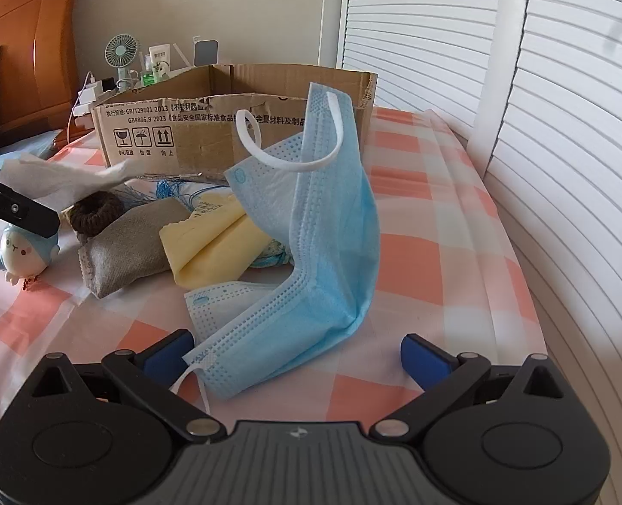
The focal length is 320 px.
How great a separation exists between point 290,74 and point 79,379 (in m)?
0.453

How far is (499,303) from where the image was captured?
174 mm

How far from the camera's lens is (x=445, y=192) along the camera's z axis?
274 mm

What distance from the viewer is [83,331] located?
0.142 meters

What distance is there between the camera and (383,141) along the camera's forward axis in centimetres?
36.0

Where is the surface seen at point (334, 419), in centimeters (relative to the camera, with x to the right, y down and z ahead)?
(1.0, 7.0, 12.1)

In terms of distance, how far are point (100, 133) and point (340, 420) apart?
1.021 ft

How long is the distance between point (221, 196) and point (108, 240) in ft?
0.295

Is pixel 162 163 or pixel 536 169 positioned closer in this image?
pixel 162 163

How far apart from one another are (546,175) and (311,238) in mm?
309

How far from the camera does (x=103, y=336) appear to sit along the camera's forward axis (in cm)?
14.2

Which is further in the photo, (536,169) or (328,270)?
(536,169)

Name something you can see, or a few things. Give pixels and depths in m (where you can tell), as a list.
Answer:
- blue face mask [322,233]: 0.122 m
- brown hair tie [97,216]
- yellow cloth [215,241]: 0.173 m

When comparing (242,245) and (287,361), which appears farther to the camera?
(242,245)

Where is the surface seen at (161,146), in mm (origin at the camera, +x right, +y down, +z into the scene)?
(-130, -94, 247)

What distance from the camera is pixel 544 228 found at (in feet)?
0.941

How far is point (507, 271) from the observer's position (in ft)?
0.643

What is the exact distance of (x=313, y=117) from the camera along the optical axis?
4.19 inches
